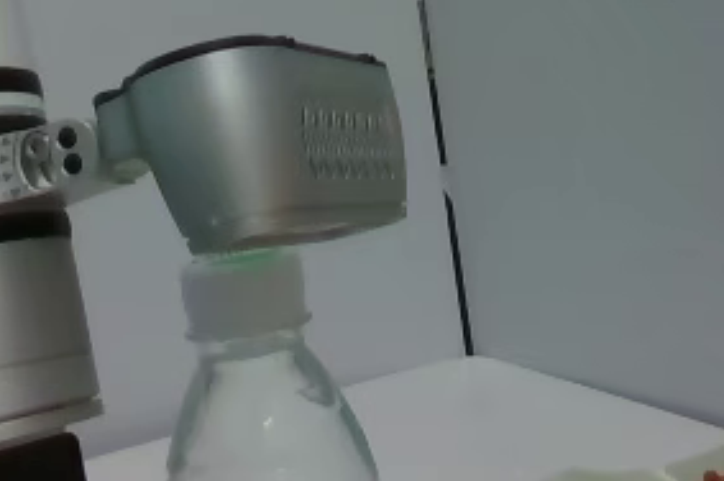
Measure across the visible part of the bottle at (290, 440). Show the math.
True size ≈ 5.1 cm
Opposite edges: (172, 440), (367, 440)
Size in the image = 367 − 172 = 195 px
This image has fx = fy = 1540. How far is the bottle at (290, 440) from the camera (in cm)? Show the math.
Distance from the camera = focal length × true size / size in the image = 1540 × 5.1 / 195 = 40.3 cm
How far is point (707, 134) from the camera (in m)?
0.76
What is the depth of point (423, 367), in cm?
97.0
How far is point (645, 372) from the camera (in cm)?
83.2
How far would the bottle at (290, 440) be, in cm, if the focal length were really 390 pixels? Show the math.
Distance from the camera = focal length × true size / size in the image = 390 × 5.1 / 195 = 10.2 cm
